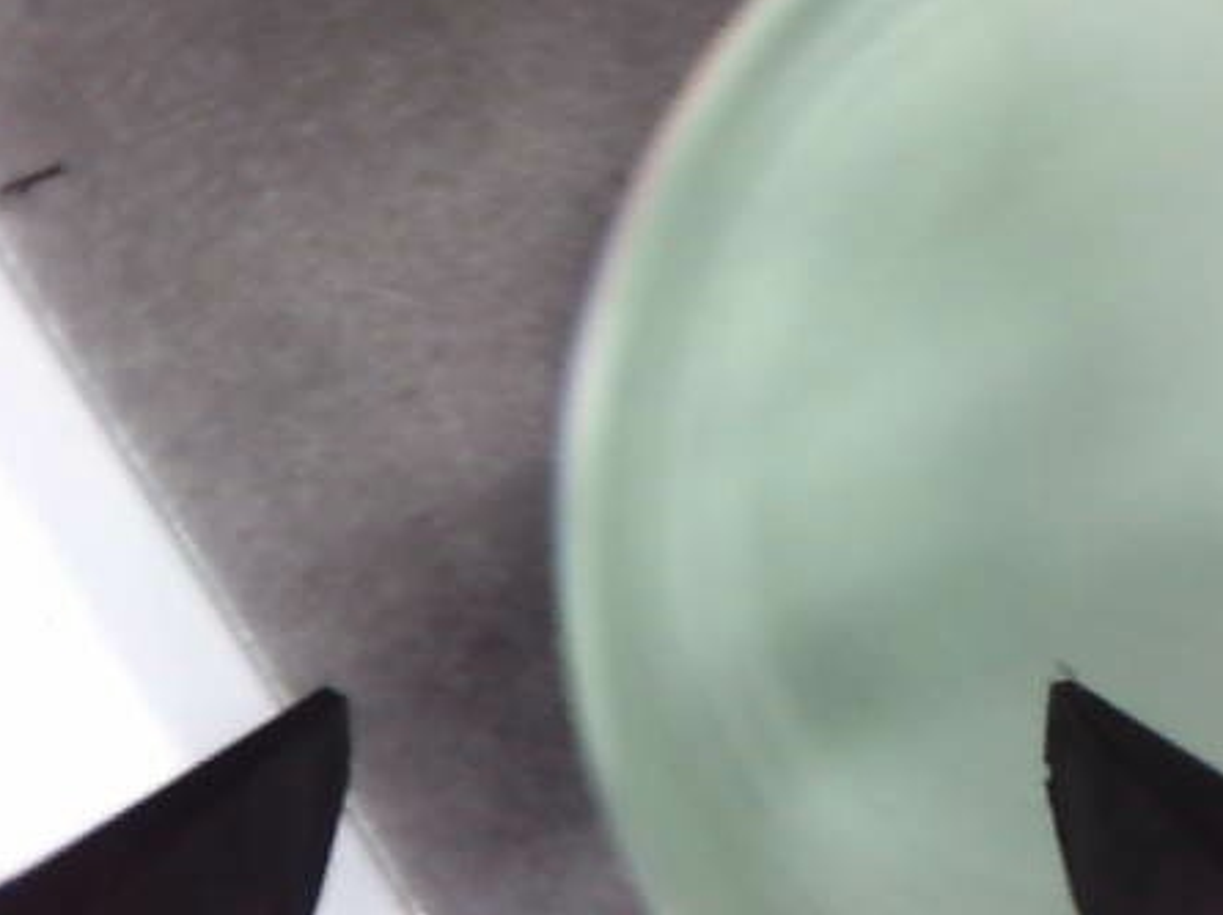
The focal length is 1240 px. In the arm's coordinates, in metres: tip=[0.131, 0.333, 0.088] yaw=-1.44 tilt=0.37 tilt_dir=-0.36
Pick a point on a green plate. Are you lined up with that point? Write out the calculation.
Green plate: pixel (1075, 298)
Going straight down, the gripper lands at: (645, 635)
Error right in the image ~ 0.067 m
Error up in the image ~ 0.047 m
Image right, in the arm's axes = (cos(yaw), sin(yaw)) = (cos(-1.44), sin(-1.44)) = (0.130, -0.991)
Image up, in the arm's axes = (-sin(yaw), cos(yaw)) = (0.991, 0.130)
Move = error right * image right + error up * image up = 0.067 * (0.130, -0.991) + 0.047 * (0.991, 0.130) = (0.055, -0.060) m
New position = tip + move = (0.131, 0.333) + (0.055, -0.060) = (0.186, 0.273) m
Length of the move = sqrt(0.055**2 + (-0.060)**2) = 0.081 m
Lined up (within 0.02 m)? 0.081 >= 0.02, so no
